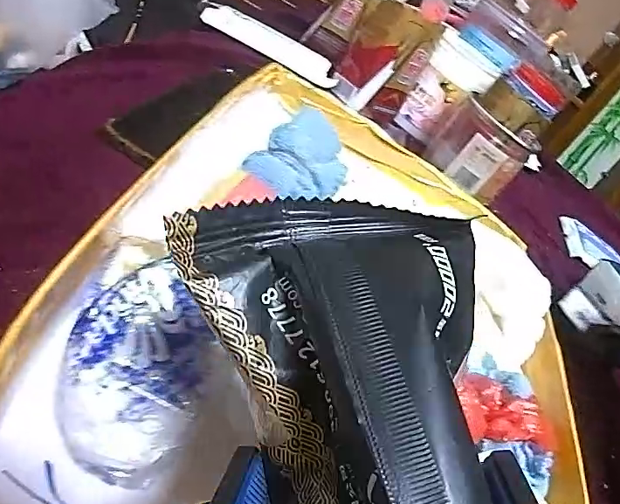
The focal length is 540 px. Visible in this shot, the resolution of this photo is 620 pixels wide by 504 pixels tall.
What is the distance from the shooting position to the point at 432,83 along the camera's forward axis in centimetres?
50.5

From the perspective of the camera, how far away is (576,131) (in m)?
1.288

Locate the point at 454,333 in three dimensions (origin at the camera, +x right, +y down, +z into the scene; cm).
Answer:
(3.3, 1.8, 11.7)

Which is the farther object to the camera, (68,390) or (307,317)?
(68,390)

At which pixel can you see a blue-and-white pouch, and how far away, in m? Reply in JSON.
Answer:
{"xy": [128, 383], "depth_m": 0.144}

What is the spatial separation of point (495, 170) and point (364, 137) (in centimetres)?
16.1

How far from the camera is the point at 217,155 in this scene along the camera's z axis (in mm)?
277

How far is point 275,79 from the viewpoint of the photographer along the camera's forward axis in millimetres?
340

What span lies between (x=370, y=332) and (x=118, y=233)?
0.122 m

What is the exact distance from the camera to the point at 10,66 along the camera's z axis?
30.95 inches

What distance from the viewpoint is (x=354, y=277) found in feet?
0.330

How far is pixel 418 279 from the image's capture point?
0.350 feet

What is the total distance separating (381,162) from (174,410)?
0.830 ft

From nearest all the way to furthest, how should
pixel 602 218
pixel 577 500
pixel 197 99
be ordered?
pixel 577 500, pixel 197 99, pixel 602 218

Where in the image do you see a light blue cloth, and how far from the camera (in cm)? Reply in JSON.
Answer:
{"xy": [294, 155], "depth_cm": 27.8}

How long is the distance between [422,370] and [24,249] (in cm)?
17.7

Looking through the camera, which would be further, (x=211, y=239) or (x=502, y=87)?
(x=502, y=87)

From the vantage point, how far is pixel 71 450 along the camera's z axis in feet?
0.463

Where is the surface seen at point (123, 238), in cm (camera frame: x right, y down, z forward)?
(-6.7, -0.6, 18.5)
